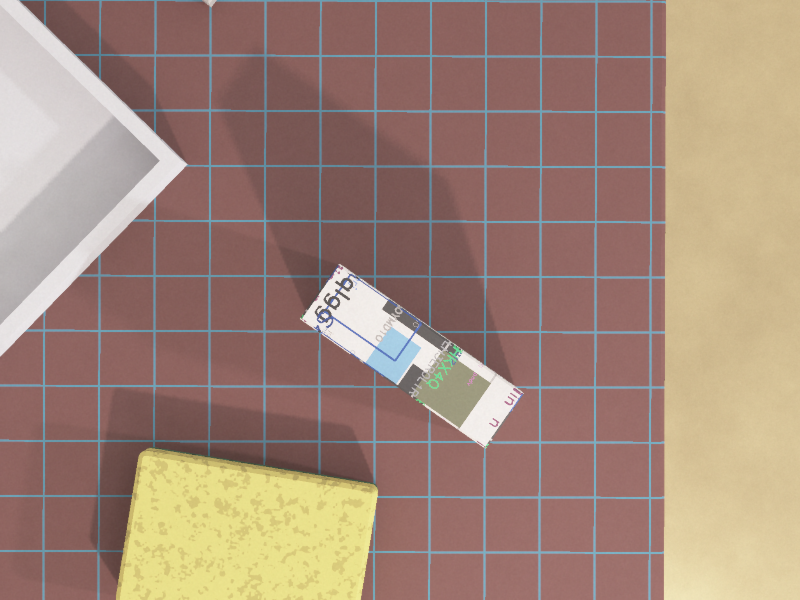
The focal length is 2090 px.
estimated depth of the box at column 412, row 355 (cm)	84.0
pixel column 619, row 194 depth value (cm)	91.4
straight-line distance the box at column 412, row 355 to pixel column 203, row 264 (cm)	12.4
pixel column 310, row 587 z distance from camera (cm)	88.9
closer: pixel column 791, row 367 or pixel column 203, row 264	pixel column 203, row 264
